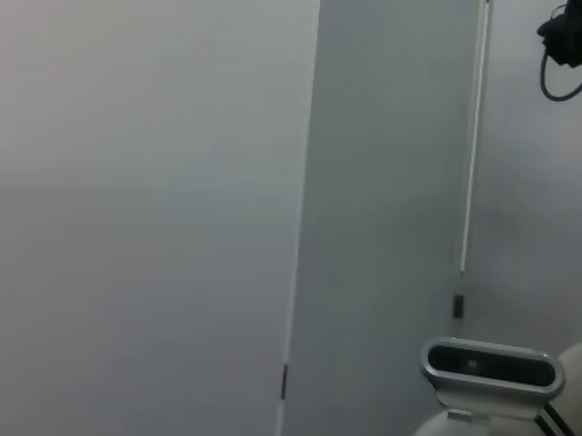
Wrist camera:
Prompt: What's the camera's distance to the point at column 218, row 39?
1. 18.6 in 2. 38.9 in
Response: 2. 38.9 in

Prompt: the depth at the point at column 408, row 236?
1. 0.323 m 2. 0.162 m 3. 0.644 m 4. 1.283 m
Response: 4. 1.283 m

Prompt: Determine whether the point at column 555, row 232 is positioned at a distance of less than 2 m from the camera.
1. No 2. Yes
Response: 2. Yes

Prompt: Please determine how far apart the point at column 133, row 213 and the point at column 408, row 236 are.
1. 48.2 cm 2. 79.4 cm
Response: 1. 48.2 cm

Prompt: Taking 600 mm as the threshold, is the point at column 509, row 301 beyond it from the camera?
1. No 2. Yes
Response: 2. Yes

